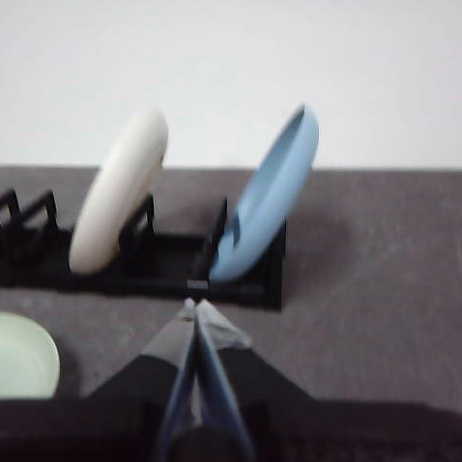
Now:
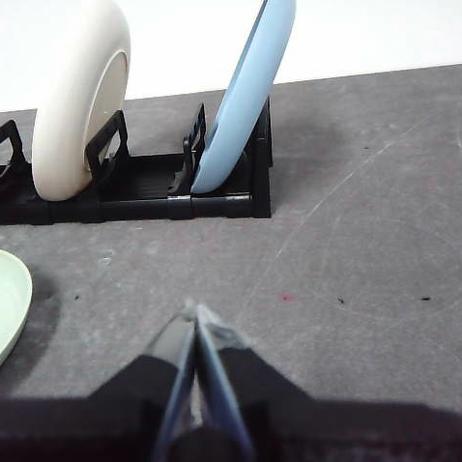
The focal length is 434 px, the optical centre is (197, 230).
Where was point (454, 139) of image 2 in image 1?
[455, 250]
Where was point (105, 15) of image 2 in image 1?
[151, 123]
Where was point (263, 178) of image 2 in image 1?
[277, 271]
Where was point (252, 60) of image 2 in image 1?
[277, 183]
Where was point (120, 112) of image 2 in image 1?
[150, 197]
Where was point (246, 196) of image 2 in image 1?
[261, 289]
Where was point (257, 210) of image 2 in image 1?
[268, 302]
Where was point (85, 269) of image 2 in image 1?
[106, 345]
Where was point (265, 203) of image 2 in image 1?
[276, 296]
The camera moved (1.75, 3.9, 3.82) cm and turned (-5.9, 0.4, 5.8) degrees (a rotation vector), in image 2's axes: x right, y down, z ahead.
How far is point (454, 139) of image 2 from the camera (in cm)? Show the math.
In image 1: (455, 250)
Lens distortion: small
Without the rotation = (455, 250) rotated by (5.9, -0.4, -5.8) degrees = (450, 179)
Disparity in y = 179 - 139 = 40 px
Pixels from centre = 179 - 230 = -51 px
Depth = (focal length · move down - pixels from centre · move ahead) / disparity = (434 · 3.9 - (-51) · 3.82) / 40 = (1692.6 - (-194.82)) / 40 = 1887.42 / 40 = 47.2 cm
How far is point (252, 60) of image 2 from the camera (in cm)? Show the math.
In image 1: (277, 183)
Lens distortion: small
Without the rotation = (277, 183) rotated by (5.9, -0.4, -5.8) degrees = (268, 129)
Disparity in y = 129 - 60 = 69 px
Pixels from centre = 129 - 230 = -101 px
Depth = (focal length · move down - pixels from centre · move ahead) / disparity = (434 · 3.9 - (-101) · 3.82) / 69 = (1692.6 - (-385.82)) / 69 = 2078.42 / 69 = 30.1 cm
